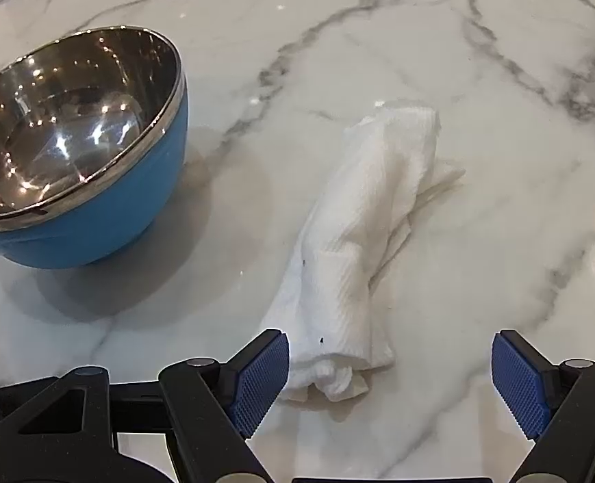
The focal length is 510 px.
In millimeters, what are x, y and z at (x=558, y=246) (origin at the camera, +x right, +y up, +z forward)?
(121, -3, 217)

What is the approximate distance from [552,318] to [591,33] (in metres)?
0.262

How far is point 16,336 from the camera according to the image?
222 mm

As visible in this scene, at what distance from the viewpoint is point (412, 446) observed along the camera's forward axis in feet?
0.573

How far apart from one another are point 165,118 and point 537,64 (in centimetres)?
24.9

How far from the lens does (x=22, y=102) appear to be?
0.240 m

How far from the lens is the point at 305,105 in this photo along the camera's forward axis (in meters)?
0.295

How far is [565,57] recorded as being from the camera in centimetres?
30.7

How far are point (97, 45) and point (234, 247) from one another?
13.0 cm

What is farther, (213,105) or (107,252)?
(213,105)

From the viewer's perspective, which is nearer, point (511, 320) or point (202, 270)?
point (511, 320)

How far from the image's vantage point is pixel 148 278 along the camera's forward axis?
234mm

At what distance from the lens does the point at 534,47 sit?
1.038ft

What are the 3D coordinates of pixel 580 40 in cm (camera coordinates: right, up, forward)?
(20.8, 15.3, 32.1)

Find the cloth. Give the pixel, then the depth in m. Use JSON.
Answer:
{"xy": [358, 250], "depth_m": 0.197}

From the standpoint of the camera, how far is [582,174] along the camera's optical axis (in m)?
0.242

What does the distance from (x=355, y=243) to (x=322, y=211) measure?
0.021 meters

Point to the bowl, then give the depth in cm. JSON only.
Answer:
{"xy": [67, 161], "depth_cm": 24.1}

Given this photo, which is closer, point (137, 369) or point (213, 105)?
point (137, 369)
